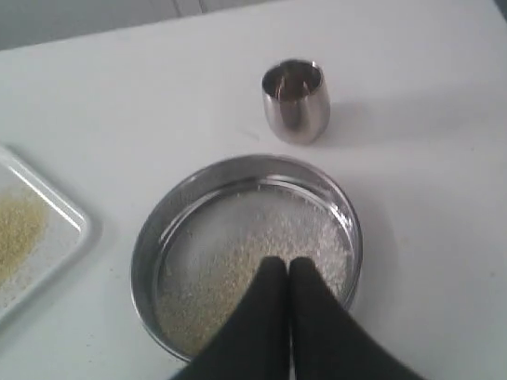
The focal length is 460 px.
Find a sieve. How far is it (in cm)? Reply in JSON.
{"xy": [247, 246], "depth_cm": 46.0}
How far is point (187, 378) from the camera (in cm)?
7.3
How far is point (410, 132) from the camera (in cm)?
52.4
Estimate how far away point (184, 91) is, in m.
0.622
